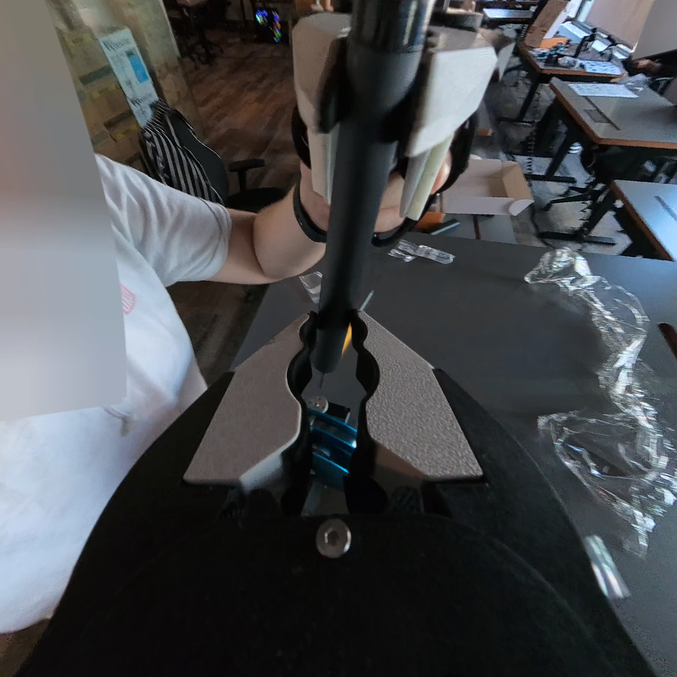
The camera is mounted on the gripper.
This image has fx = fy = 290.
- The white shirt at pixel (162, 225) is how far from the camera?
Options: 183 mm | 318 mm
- 318 mm
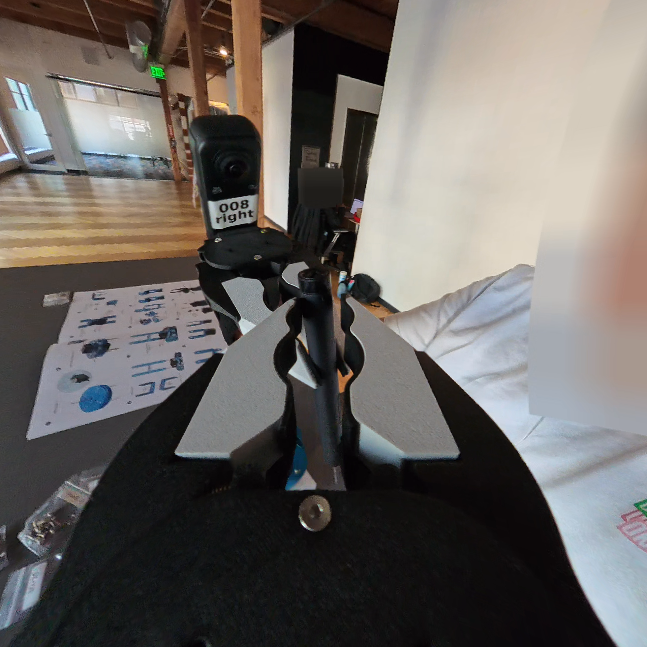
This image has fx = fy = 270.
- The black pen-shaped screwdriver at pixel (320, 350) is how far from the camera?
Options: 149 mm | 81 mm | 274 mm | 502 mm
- 149 mm
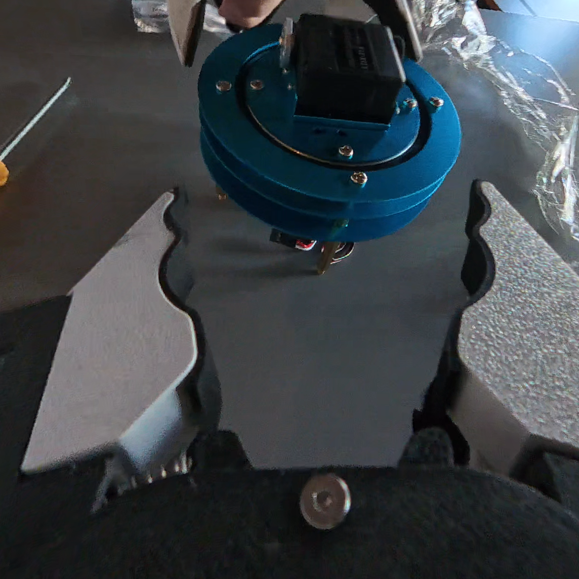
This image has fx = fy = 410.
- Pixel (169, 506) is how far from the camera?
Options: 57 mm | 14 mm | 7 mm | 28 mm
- 57 mm
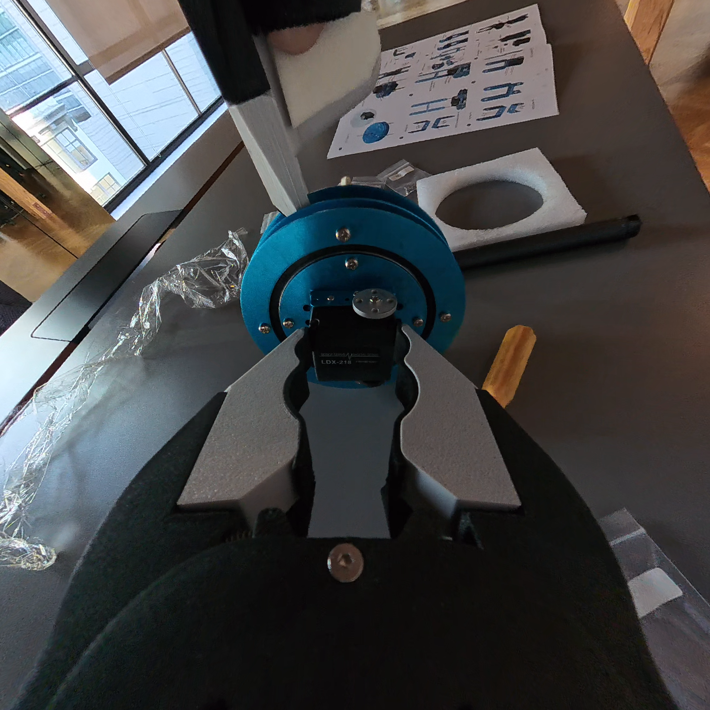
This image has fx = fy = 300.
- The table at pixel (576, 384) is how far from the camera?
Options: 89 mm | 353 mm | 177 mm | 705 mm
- 177 mm
